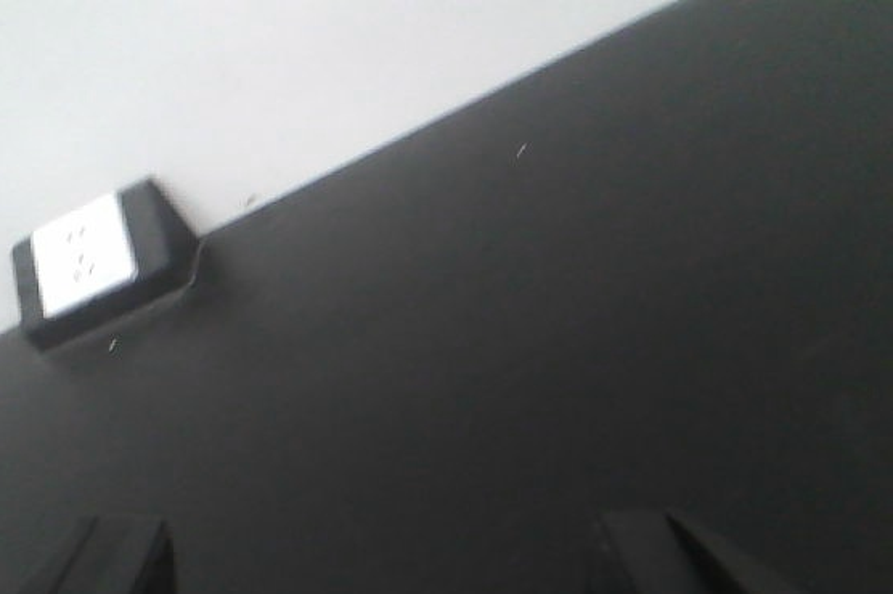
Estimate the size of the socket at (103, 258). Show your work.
Actual size ≈ 14.5 cm
Opposite edges: (20, 297), (184, 222)
Size in pixels = sqrt((184 - 20)^2 + (297 - 222)^2) = 180 px
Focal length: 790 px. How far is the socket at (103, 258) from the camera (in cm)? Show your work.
Distance from the camera = focal length * actual size / size in pixels = 790 * 14.5 / 180 = 63.6 cm
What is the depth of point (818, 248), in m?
0.35
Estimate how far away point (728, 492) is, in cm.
27.9
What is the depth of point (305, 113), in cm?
63.1
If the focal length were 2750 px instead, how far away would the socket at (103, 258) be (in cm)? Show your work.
Distance from the camera = focal length * actual size / size in pixels = 2750 * 14.5 / 180 = 221.5 cm
